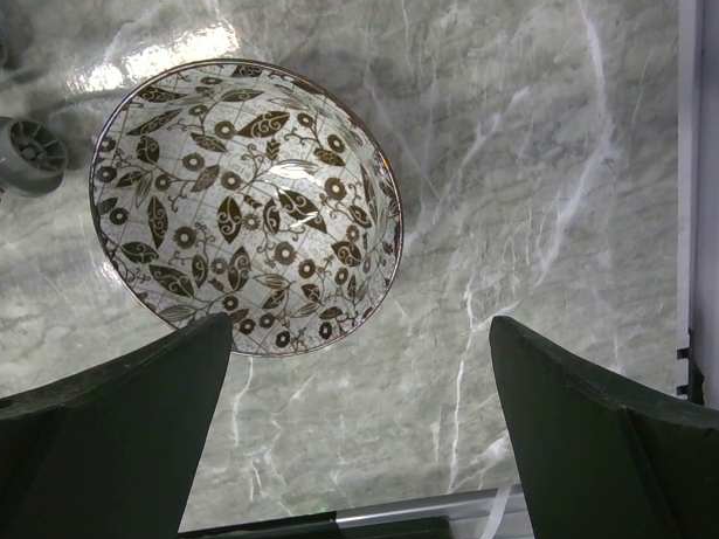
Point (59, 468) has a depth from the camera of 3 in.
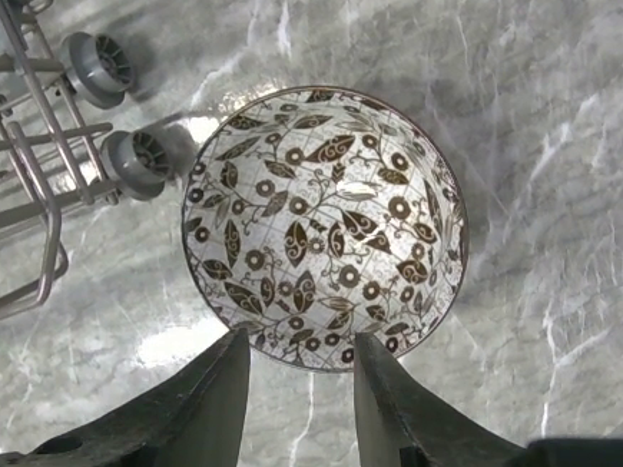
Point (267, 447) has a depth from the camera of 13 in.
